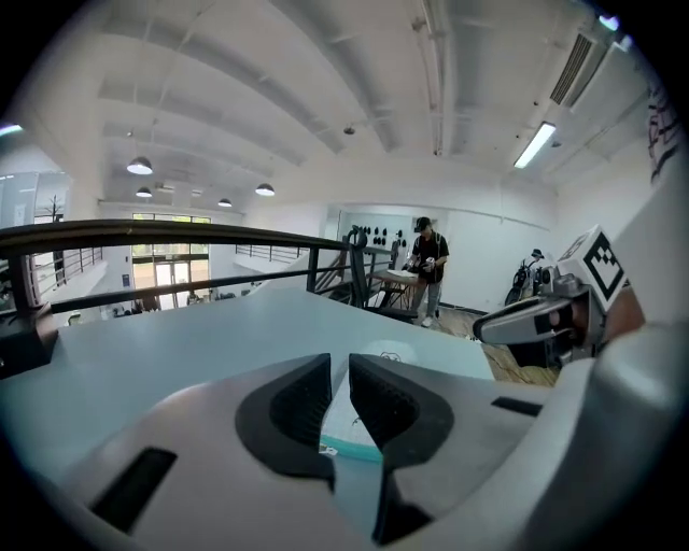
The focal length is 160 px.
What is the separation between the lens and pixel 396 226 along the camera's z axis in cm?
522.5

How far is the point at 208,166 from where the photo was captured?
374.6 centimetres

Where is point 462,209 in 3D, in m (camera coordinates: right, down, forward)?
(2.669, -1.464, 3.031)

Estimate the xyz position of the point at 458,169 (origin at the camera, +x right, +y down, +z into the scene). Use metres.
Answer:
(2.659, -2.437, 2.921)

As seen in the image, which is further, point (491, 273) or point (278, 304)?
point (491, 273)

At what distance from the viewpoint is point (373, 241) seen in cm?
571.2

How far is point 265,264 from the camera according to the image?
586.3 cm

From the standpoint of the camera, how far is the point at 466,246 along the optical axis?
3.127 metres

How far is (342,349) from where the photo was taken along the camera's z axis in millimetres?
373

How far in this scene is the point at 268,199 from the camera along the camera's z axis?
580.7cm

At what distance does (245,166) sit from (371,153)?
3.875m

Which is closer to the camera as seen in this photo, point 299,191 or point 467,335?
point 467,335

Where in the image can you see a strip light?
(536, 145)

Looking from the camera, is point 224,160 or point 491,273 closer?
point 491,273

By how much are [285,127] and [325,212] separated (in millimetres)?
2579

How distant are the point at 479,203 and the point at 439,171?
1.182 metres

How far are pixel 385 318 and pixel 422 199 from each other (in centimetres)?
386.0

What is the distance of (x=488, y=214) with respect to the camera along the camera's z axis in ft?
9.051
